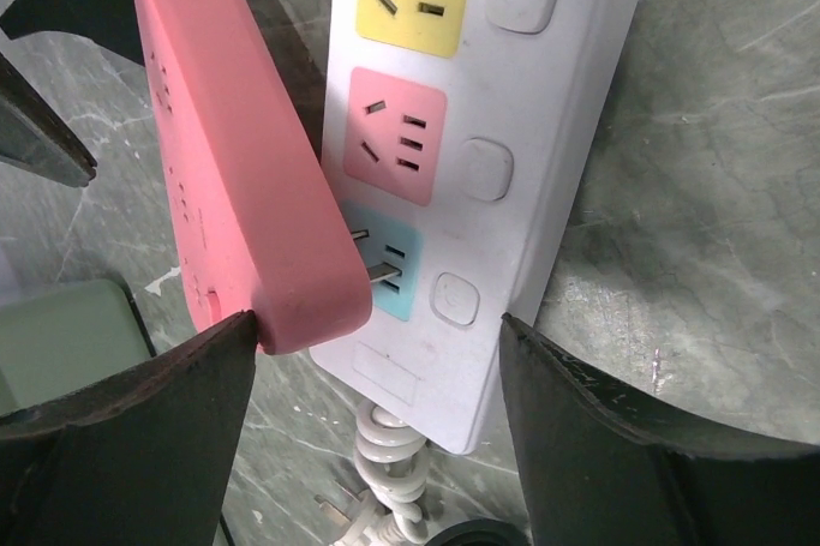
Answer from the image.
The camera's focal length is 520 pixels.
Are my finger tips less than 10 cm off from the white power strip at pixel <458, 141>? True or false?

true

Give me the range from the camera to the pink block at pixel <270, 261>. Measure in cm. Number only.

14

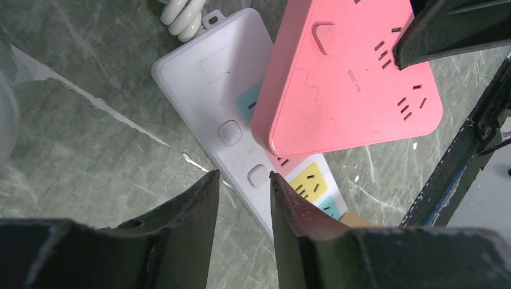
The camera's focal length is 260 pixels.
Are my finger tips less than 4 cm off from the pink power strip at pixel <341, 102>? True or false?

false

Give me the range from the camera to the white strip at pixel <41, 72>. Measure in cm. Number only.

15

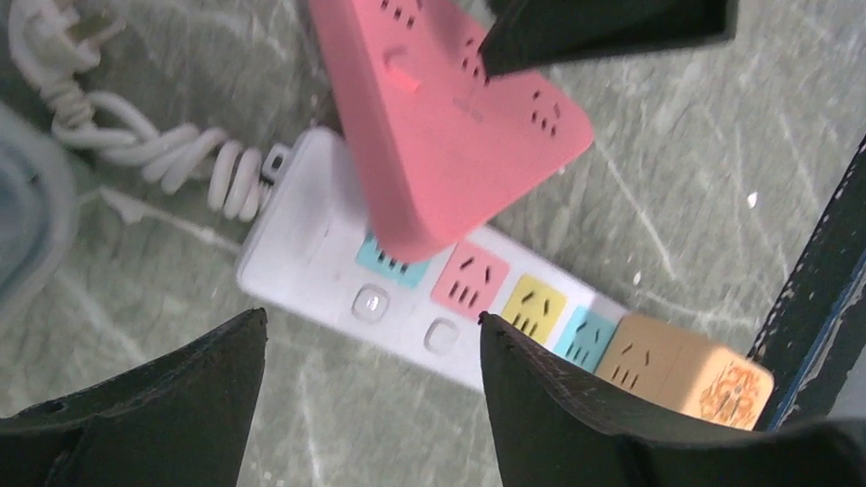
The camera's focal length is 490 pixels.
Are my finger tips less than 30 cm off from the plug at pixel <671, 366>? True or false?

true

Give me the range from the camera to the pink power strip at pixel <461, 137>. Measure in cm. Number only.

20

